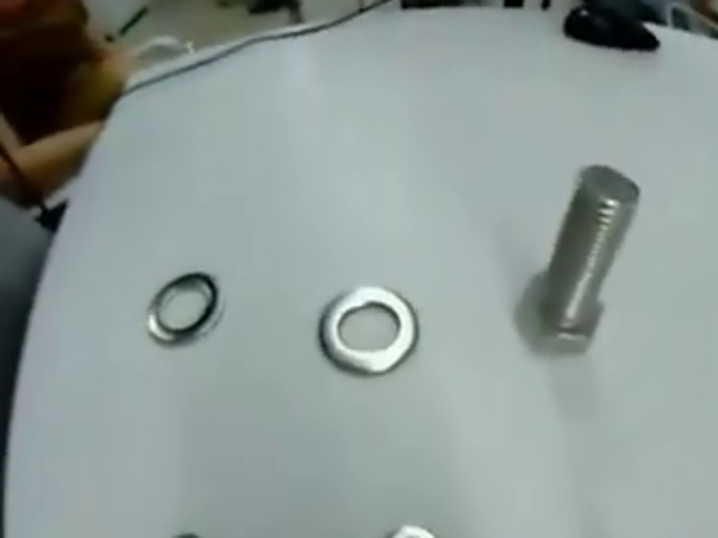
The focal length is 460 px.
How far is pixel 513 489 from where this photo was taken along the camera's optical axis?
0.393ft

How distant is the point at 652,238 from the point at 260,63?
32.1 centimetres

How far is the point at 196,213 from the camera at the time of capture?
22.4 centimetres

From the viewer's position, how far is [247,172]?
24.2 centimetres

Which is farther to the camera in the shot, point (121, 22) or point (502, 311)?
point (121, 22)

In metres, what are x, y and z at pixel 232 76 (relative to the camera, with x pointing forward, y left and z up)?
(0.344, 0.104, 0.162)

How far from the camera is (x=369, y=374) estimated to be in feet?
0.500

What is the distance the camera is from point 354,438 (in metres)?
0.137

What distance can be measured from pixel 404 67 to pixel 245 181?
0.161m

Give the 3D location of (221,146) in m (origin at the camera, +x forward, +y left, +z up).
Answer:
(0.265, 0.084, 0.077)

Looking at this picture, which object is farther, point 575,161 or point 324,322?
point 575,161

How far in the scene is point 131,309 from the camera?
0.186m

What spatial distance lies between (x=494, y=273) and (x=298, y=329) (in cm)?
8.0

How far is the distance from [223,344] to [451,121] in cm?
18.1

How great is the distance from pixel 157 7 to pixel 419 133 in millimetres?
5780

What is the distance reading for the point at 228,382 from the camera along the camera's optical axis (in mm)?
156

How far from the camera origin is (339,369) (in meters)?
0.155

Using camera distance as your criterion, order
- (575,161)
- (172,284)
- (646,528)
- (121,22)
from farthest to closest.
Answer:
(121,22), (575,161), (172,284), (646,528)

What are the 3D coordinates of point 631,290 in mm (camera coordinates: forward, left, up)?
(166, -112, -5)

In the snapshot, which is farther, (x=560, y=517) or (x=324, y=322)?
(x=324, y=322)

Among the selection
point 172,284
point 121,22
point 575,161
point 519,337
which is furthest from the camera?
point 121,22

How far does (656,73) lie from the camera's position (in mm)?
325

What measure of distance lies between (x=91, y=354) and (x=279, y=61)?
0.919 ft
